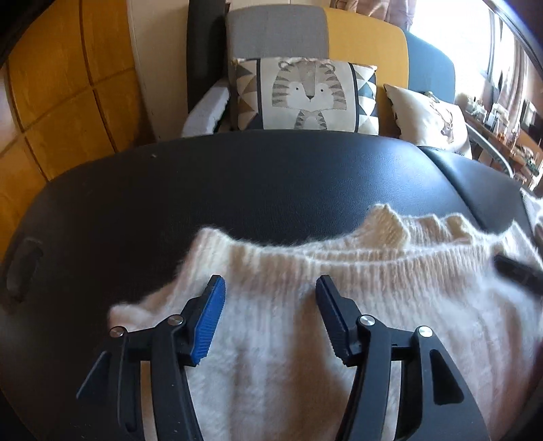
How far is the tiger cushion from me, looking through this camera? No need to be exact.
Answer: 56 centimeters
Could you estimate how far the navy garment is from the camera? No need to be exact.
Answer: not in the image
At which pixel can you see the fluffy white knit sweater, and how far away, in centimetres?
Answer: [385, 291], 12 centimeters
